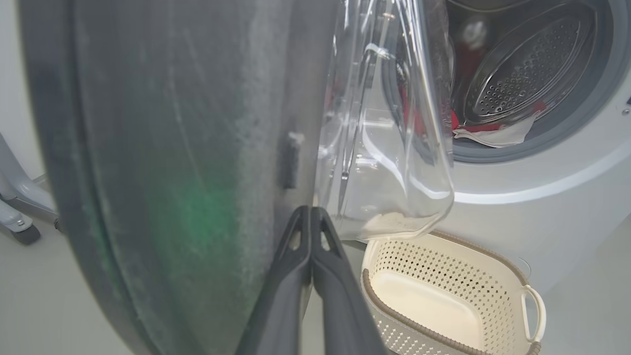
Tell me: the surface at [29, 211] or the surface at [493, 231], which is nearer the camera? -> the surface at [493, 231]
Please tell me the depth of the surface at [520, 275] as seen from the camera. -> 18.6in
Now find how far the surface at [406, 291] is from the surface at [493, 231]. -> 8.1in
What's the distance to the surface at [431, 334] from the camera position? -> 14.6in
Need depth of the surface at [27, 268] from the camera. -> 19.4in
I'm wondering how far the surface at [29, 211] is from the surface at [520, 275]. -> 41.0in
